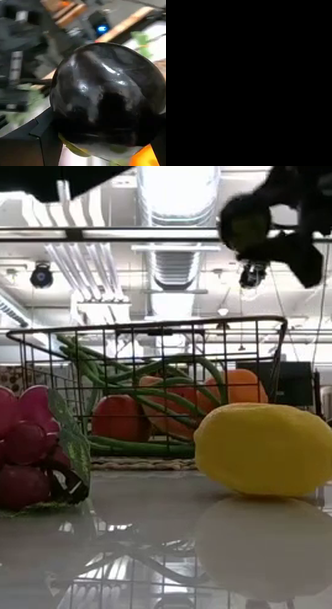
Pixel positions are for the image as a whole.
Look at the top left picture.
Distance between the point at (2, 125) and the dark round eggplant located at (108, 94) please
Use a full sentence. The point at (2, 125) and the dark round eggplant located at (108, 94) are 82.6 centimeters apart.
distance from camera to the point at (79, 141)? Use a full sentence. The photo places the point at (79, 141) at a depth of 7.2 centimeters.
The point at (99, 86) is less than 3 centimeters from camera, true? no
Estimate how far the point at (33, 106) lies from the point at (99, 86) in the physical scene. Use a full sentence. From the point at (99, 86) to the point at (33, 106) it is 52.7 centimeters.
